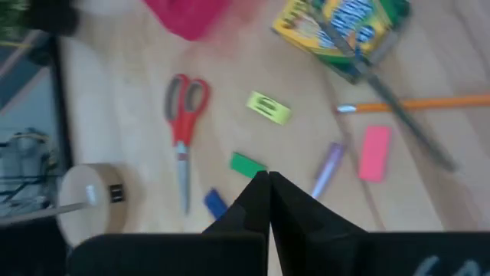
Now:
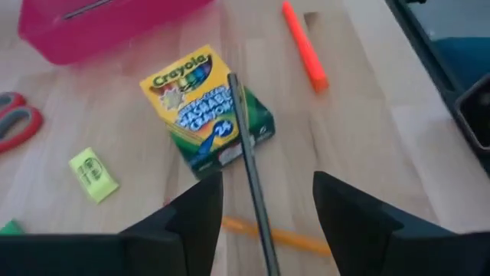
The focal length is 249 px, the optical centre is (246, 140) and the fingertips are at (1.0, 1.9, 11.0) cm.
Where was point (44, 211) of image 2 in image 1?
[249, 141]
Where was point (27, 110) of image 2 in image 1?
[196, 83]
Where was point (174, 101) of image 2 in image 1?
[310, 29]
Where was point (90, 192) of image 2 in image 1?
[274, 120]
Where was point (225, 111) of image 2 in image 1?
[361, 18]
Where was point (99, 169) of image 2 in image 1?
[271, 103]
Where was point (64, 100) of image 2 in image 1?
[212, 64]
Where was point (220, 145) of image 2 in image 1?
[369, 48]
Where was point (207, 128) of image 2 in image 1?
[350, 39]
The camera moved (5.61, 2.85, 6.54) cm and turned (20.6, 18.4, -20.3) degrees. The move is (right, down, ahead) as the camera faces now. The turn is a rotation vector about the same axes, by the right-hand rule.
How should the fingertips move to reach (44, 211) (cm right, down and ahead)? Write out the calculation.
In image 1: (249, 141)
Lens distortion: small
With the camera's turn undone = (249, 141) rotated by (-20.6, -18.4, 20.3) degrees = (147, 222)
Disparity in x = 147 − 44 = 103 px
Pixels from centre = 147 − 246 = -99 px
Depth = (focal length × move right − pixels from centre × move ahead) ÷ disparity = (249 × 5.61 − (-99) × 6.54) ÷ 103 = (1396.89 − (-647.46)) ÷ 103 = 2044.35 ÷ 103 = 19.8 cm
Right of the camera ≈ -16.4 cm
Down from the camera ≈ 5.8 cm
Offset = (right, down, depth) − fingertips = (-16.4, 5.8, 19.8) − (1.0, 1.9, 11.0) = (-17.4, 3.9, 8.8) cm
Would the fingertips close on that exact spot? no
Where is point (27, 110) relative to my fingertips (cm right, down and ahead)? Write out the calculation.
In image 1: (196, 83)
Lens distortion: small
With the camera's turn undone = (196, 83) rotated by (-20.6, -18.4, 20.3) degrees = (118, 141)
Disparity in x = 118 − 27 = 91 px
Pixels from centre = 118 − 246 = -128 px
Depth = (focal length × move right − pixels from centre × move ahead) ÷ disparity = (249 × 5.61 − (-128) × 6.54) ÷ 91 = (1396.89 − (-837.12)) ÷ 91 = 2234.01 ÷ 91 = 24.5 cm
Right of the camera ≈ -22.0 cm
Down from the camera ≈ -3.0 cm
Offset = (right, down, depth) − fingertips = (-22.0, -3.0, 24.5) − (1.0, 1.9, 11.0) = (-23.0, -4.9, 13.5) cm
Would the fingertips close on that exact spot? no
